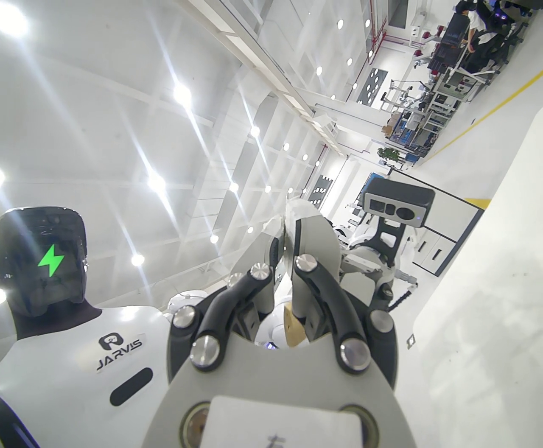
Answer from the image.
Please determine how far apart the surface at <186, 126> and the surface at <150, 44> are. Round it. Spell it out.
one hundred twenty-one centimetres
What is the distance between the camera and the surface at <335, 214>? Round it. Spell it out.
six hundred eighty-five centimetres
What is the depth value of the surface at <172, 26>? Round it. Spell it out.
two hundred seventy centimetres
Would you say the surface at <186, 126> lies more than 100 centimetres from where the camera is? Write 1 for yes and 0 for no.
1
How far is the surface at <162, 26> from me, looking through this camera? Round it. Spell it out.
two hundred sixty-two centimetres
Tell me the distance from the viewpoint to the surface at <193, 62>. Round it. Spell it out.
three hundred sixteen centimetres
